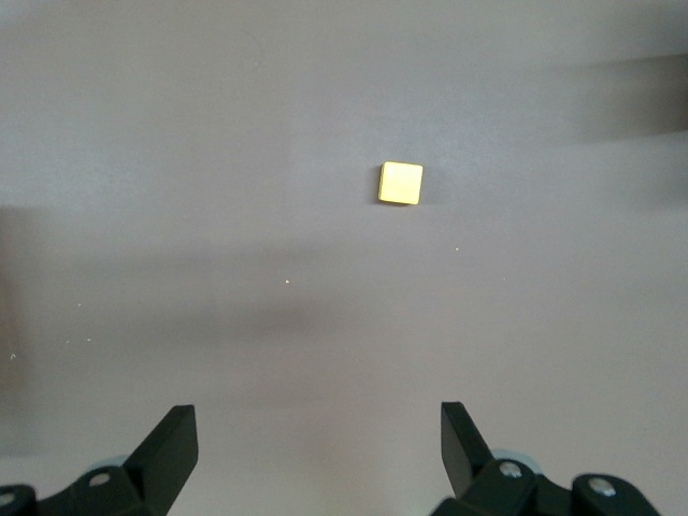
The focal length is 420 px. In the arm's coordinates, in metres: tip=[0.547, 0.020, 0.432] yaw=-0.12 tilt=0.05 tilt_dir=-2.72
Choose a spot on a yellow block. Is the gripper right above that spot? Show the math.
Yellow block: at (400, 177)
Going straight down, the gripper lands at: (348, 258)
Error right in the picture ≈ 0.069 m
Error up in the picture ≈ 0.110 m
Picture right, in the arm's axes = (cos(yaw), sin(yaw)) = (cos(-0.12), sin(-0.12)) = (0.993, -0.120)
Picture up, in the arm's axes = (-sin(yaw), cos(yaw)) = (0.120, 0.993)
Move = error right · picture right + error up · picture up = 0.069 · (0.993, -0.120) + 0.110 · (0.120, 0.993) = (0.082, 0.101) m
Target = tip + move = (0.547, 0.020) + (0.082, 0.101) = (0.629, 0.121) m
Length of the move = √(0.082² + 0.101²) = 0.130 m
Lined up (within 0.02 m)? 0.130 ≥ 0.02, so no
